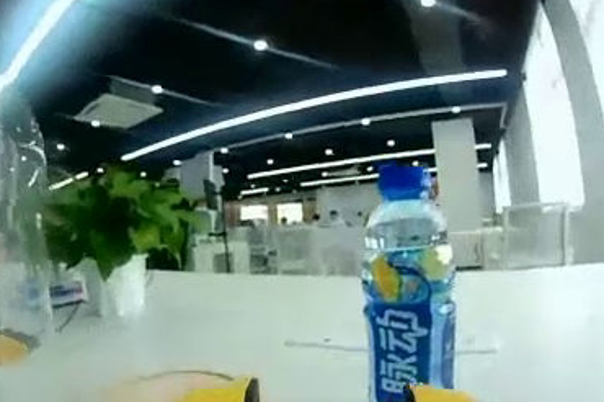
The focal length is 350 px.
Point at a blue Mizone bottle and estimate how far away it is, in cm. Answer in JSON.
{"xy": [410, 321], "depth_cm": 22.1}
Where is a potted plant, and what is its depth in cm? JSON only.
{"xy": [123, 239], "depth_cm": 56.1}
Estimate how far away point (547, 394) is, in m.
0.240
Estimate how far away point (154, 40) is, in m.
2.668
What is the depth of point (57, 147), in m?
4.058
